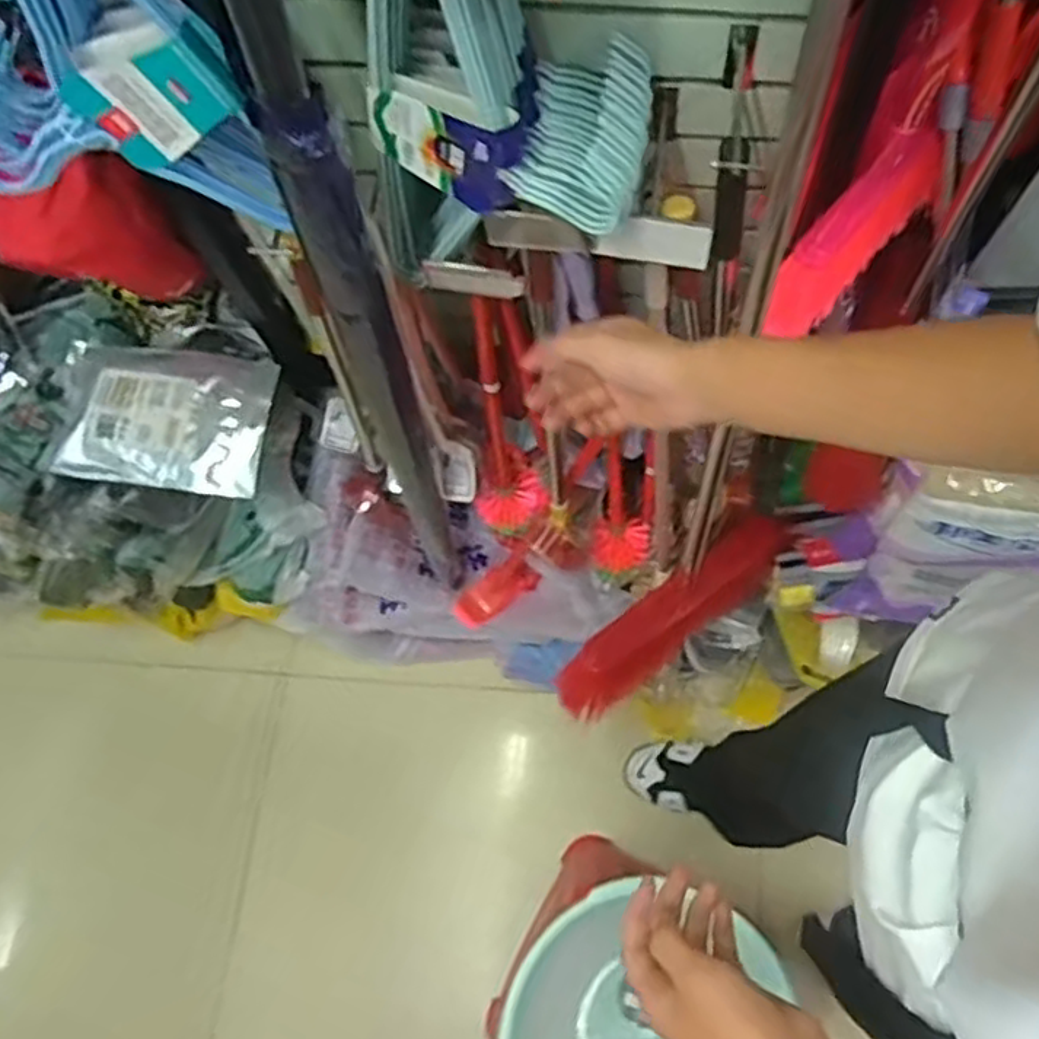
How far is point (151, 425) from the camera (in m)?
1.062
